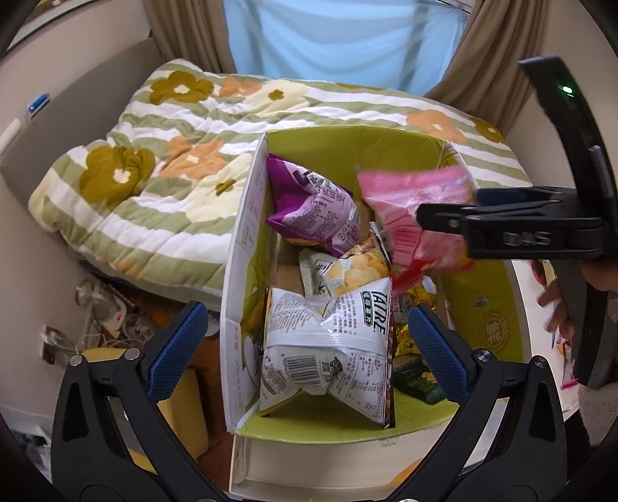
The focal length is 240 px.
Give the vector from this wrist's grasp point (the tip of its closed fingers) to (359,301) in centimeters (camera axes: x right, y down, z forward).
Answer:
(3.4, 0.7, 2.0)

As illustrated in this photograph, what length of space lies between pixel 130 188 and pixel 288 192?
0.593 m

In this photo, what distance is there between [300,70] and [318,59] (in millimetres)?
121

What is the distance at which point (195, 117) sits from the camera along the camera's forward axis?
0.715 meters

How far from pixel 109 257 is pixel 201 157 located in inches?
16.10

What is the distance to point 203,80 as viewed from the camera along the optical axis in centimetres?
81.7

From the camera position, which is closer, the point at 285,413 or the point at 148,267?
the point at 285,413

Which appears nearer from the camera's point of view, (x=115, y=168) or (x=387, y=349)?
(x=387, y=349)

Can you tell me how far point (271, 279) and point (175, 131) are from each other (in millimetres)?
686

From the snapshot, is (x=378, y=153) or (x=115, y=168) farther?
(x=115, y=168)

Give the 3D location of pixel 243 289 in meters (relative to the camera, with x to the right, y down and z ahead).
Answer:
(-0.050, 0.040, 0.176)

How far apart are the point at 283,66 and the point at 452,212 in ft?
4.526

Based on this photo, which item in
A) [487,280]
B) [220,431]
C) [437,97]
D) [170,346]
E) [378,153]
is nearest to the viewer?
[170,346]

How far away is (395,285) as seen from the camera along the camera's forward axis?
0.207 meters

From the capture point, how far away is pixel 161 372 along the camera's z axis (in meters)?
0.062

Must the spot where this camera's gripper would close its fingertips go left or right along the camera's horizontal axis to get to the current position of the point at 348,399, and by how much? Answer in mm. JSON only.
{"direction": "right", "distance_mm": 25}

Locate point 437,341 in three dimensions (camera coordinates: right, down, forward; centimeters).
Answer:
(5.2, 4.2, 7.8)

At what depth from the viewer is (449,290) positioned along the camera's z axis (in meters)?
0.249

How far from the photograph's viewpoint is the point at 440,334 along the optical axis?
0.080m

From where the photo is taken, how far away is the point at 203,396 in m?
0.697

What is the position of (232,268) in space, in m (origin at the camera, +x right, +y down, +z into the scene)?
(-0.054, 0.022, 0.164)

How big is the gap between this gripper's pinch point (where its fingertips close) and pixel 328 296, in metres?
0.082

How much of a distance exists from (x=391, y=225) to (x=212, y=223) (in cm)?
44.3

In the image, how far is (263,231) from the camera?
0.769 ft

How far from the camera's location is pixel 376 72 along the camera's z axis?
105.5cm

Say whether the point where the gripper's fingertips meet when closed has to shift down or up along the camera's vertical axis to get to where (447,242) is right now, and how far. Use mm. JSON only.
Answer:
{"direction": "up", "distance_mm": 31}

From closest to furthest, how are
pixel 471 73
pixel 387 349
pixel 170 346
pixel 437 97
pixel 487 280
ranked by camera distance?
1. pixel 170 346
2. pixel 387 349
3. pixel 487 280
4. pixel 471 73
5. pixel 437 97
